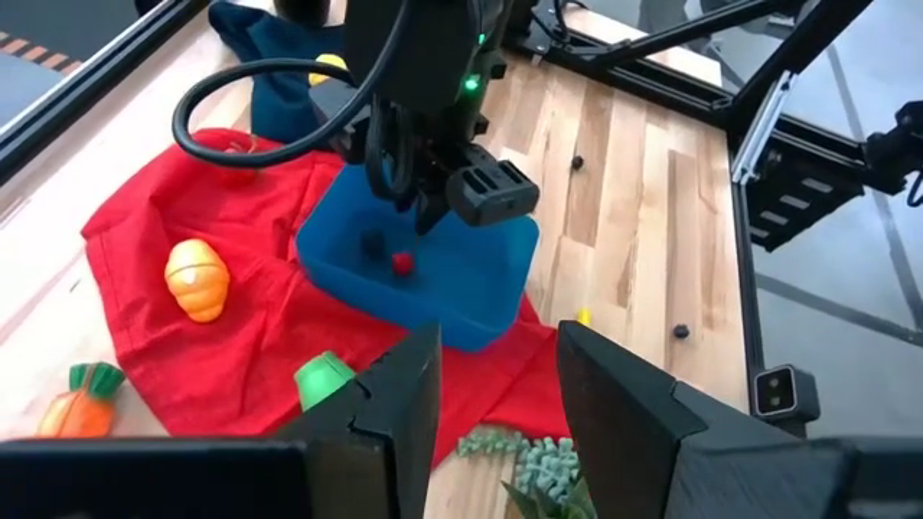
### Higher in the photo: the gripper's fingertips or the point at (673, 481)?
The gripper's fingertips

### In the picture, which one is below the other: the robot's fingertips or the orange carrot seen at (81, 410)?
The orange carrot seen at (81, 410)

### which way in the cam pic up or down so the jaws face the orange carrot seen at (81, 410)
Down

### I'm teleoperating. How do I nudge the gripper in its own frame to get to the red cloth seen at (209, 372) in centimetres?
Left 21.1 centimeters, down 14.9 centimeters and forward 21.6 centimeters

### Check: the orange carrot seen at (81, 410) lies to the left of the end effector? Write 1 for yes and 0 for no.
1

